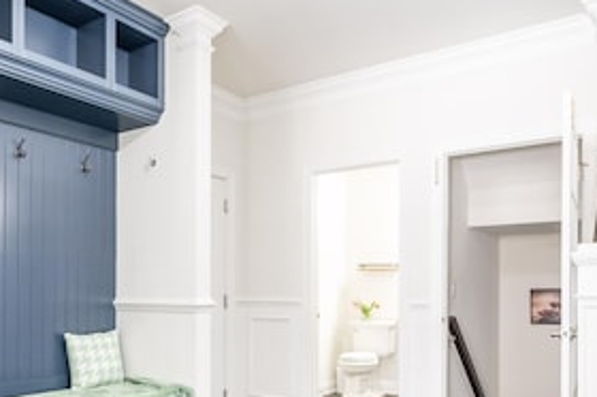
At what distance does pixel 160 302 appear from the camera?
327cm

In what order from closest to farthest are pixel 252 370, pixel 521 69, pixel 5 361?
pixel 5 361
pixel 521 69
pixel 252 370

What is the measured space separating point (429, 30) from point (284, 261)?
1861 mm

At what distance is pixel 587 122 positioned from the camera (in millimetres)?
3419

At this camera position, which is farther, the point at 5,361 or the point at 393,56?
the point at 393,56

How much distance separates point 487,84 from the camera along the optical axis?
3806 mm

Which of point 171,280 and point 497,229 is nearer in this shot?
point 171,280

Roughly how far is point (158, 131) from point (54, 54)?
68 centimetres

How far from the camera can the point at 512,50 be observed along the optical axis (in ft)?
12.2

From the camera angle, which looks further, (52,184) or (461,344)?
(461,344)

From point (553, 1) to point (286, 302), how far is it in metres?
2.53

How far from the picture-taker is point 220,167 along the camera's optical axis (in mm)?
4523

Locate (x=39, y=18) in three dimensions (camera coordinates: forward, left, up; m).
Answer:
(3.11, 1.37, 0.92)

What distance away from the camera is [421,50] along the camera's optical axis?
3.96 m

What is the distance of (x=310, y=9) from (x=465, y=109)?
121cm

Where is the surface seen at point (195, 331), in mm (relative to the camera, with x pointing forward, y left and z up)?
(3145, 600, -777)

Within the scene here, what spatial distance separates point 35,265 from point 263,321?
6.13 ft

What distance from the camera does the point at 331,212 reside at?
634cm

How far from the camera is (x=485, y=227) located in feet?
14.4

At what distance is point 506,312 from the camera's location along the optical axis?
4784 mm

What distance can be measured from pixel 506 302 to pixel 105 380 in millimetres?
3327

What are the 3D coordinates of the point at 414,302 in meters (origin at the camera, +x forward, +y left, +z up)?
(3.79, -0.77, -0.72)

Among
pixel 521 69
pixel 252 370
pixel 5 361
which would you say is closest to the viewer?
pixel 5 361
